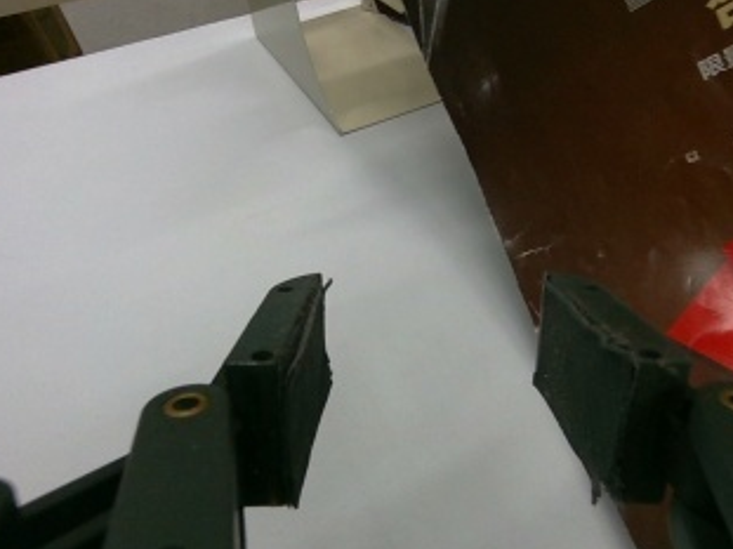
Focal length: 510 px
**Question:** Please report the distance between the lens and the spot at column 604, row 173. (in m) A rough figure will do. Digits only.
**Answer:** 0.18

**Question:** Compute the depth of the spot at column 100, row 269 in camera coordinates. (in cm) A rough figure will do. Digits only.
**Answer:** 22

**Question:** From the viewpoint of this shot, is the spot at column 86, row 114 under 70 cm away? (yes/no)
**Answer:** Yes

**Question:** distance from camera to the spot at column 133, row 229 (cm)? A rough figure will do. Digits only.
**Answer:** 23

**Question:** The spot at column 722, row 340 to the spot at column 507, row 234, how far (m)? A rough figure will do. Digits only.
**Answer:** 0.08

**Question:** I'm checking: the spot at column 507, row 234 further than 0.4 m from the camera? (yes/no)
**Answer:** No

